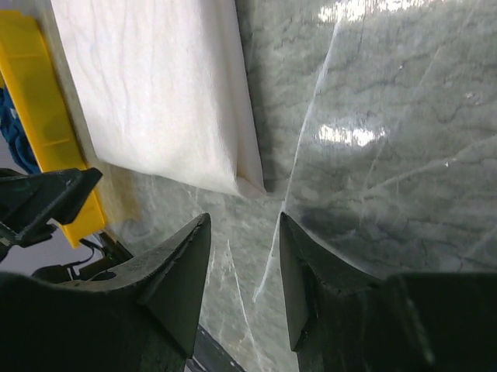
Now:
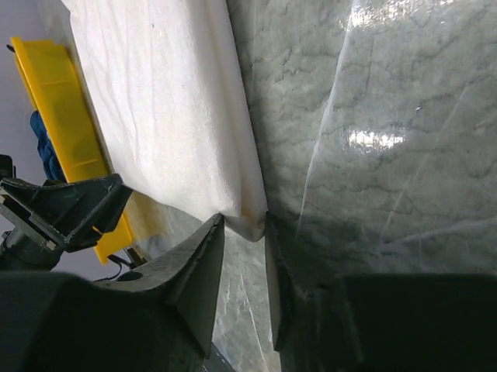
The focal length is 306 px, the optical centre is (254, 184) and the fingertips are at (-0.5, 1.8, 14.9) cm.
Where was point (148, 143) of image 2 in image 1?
[142, 111]
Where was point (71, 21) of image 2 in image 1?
out of view
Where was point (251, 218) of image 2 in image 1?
[246, 179]
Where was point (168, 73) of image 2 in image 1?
[171, 38]
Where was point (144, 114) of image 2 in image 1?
[138, 81]
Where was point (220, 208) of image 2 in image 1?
[217, 167]
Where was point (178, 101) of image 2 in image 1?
[181, 65]
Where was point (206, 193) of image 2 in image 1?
[204, 153]
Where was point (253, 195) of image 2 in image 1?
[248, 157]
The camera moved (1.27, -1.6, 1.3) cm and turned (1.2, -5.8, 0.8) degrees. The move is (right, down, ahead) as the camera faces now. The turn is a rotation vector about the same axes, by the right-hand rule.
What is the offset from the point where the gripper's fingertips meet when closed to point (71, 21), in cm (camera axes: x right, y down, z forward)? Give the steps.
Same point in image 1: out of view, so can't triangulate
Depth ≈ 26.4 cm
Right of the camera ≈ -16.0 cm
Down from the camera ≈ -14.3 cm
From the fingertips = (right, down, depth) − fingertips = (-16.0, -14.3, 26.4) − (-0.5, 1.8, 14.9) = (-15.5, -16.1, 11.5) cm
Between the fingers? no
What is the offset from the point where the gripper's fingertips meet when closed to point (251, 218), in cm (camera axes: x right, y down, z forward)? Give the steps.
Same point in image 1: (246, 179)
Lens distortion: small
With the camera's turn undone = (246, 179) rotated by (-1.2, 5.8, -0.8) degrees = (277, 185)
Shift in y = 185 − 218 = -33 px
Pixels from centre = 185 − 184 = 1 px
Depth = (focal length × move down − pixels from centre × move ahead) / shift = (306 × (-1.6) − 1 × 1.3) / (-33) = (-489.6 − 1.3) / (-33) = -490.9 / (-33) = 14.9 cm
Right of the camera = (x − centre x) × depth / focal length = (251 − 254) × 14.9 / 306 = -0.1 cm
Down from the camera = (y − centre y) × depth / focal length = (218 − 184) × 14.9 / 306 = 1.7 cm
From the fingertips = (right, down, depth) − fingertips = (-0.1, 1.7, 14.9) − (-0.5, 1.8, 14.9) = (0.4, -0.1, 0.0) cm
Between the fingers? yes
